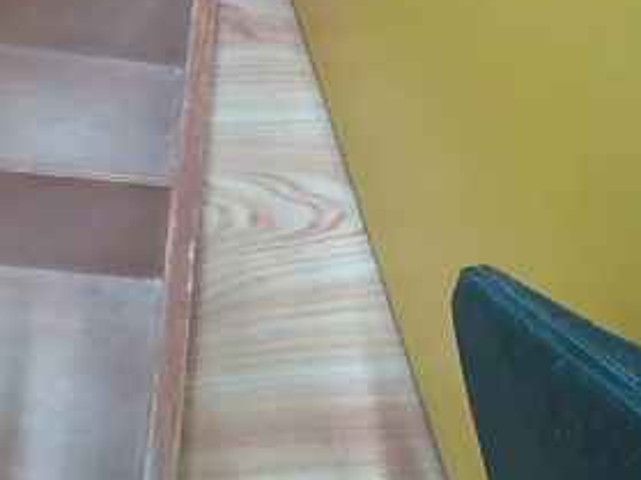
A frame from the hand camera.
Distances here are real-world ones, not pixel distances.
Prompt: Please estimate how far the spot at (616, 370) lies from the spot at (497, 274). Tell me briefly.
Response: 4.0 cm

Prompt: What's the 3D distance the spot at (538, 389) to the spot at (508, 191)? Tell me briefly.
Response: It comes to 7.6 cm.

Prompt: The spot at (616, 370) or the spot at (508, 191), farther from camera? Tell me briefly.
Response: The farther one is the spot at (508, 191).

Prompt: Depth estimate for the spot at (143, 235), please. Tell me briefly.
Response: Somewhere near 23.1 cm.

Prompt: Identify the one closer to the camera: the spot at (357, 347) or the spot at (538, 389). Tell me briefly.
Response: The spot at (538, 389) is closest.

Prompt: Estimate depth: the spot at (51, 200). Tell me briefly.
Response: Its depth is about 21.9 cm.

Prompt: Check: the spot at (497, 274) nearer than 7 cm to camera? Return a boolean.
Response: false

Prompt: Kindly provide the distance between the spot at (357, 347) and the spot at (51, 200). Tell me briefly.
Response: About 9.3 cm, straight-line.

